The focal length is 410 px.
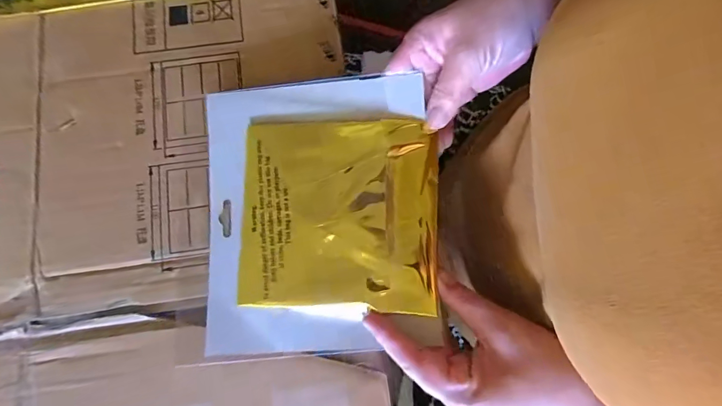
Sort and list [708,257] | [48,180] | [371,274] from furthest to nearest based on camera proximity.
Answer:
1. [48,180]
2. [371,274]
3. [708,257]

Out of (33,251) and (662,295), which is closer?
(662,295)

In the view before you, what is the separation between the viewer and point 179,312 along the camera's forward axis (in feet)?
0.969

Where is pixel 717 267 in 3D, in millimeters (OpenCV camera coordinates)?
(118, 21, 133)

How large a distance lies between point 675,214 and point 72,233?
368mm

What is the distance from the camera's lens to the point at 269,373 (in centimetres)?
28.3

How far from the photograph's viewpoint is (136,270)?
30.2cm

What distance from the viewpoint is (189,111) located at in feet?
1.070

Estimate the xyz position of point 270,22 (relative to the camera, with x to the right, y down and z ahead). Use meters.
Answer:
(-0.078, -0.154, 0.348)

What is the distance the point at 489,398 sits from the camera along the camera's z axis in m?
0.229

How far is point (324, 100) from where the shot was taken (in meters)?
0.305

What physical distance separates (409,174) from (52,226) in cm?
27.1

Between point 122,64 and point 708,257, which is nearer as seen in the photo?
point 708,257

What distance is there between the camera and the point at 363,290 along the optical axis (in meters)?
0.279

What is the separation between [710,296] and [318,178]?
8.76 inches

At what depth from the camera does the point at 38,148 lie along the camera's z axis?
0.323 m

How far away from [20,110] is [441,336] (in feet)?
1.209

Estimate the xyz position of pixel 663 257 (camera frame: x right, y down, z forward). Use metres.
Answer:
(0.109, 0.020, 0.145)

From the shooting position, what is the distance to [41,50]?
1.109 feet

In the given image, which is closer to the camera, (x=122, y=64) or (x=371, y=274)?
(x=371, y=274)

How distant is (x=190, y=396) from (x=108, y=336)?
0.246 feet

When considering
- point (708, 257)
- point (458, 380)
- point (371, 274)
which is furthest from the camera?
point (371, 274)
